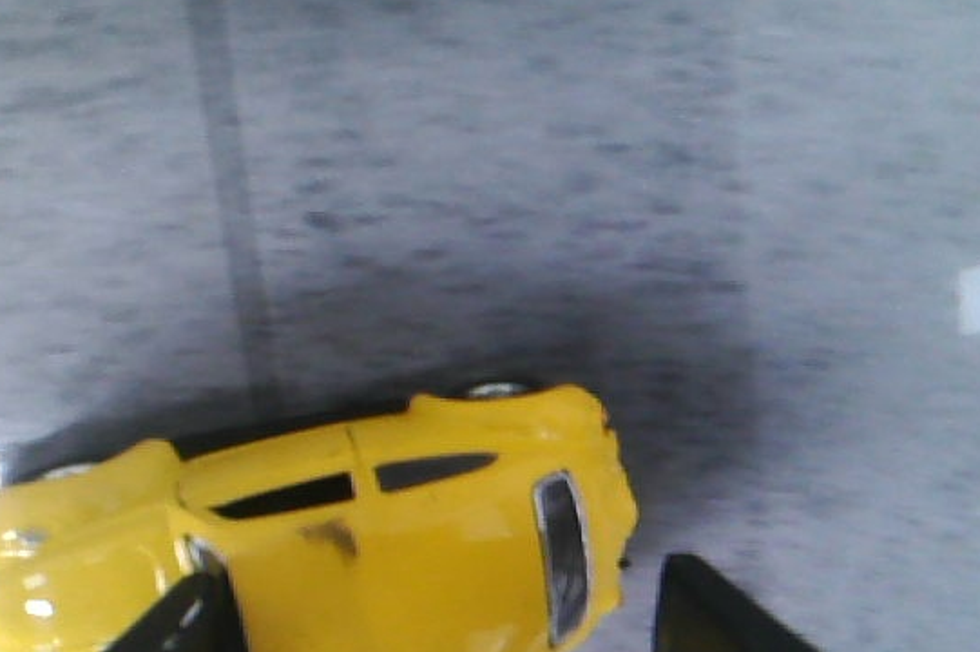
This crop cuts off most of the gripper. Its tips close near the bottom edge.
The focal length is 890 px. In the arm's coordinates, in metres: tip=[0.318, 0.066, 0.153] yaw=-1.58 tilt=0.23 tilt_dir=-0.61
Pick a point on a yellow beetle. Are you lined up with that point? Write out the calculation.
Yellow beetle: pixel (314, 564)
Spot straight below the gripper: (457, 635)
Offset right in the picture ≈ -0.018 m
Offset up in the picture ≈ 0.012 m
Picture right, in the arm's axes = (cos(yaw), sin(yaw)) = (cos(-1.58), sin(-1.58)) = (-0.009, -1.000)
Picture up, in the arm's axes = (-sin(yaw), cos(yaw)) = (1.000, -0.009)
Move = offset right × picture right + offset up × picture up = -0.018 × (-0.009, -1.000) + 0.012 × (1.000, -0.009) = (0.012, 0.018) m
New position = tip + move = (0.318, 0.066) + (0.012, 0.018) = (0.330, 0.084) m
Distance to move = √(0.012² + 0.018²) = 0.022 m
Lined up (within 0.02 m)? 0.022 ≥ 0.02, so no
